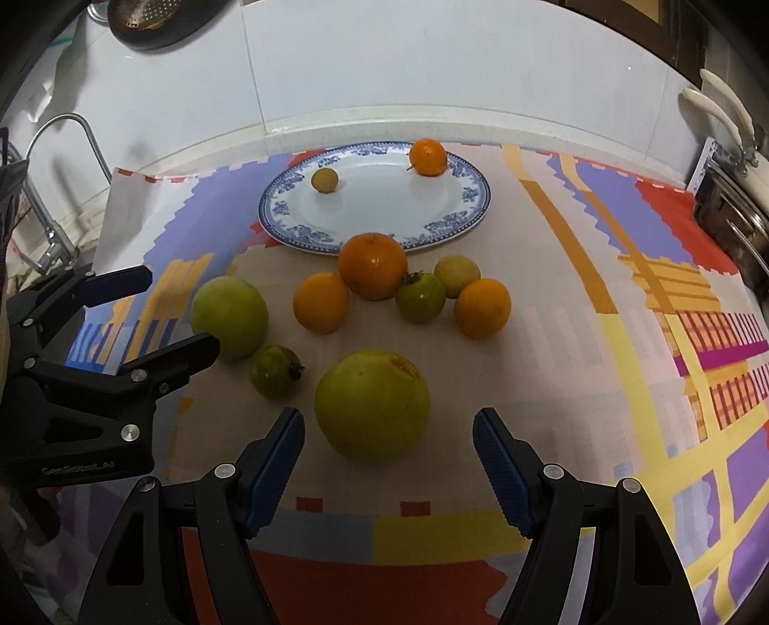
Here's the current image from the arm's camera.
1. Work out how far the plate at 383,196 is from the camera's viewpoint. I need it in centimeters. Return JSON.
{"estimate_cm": 25.8}
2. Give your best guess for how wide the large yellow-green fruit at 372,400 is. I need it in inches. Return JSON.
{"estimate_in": 1.8}
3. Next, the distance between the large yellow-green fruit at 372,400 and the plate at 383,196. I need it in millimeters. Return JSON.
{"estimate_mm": 215}
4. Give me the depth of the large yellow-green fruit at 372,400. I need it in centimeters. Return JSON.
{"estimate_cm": 10.4}
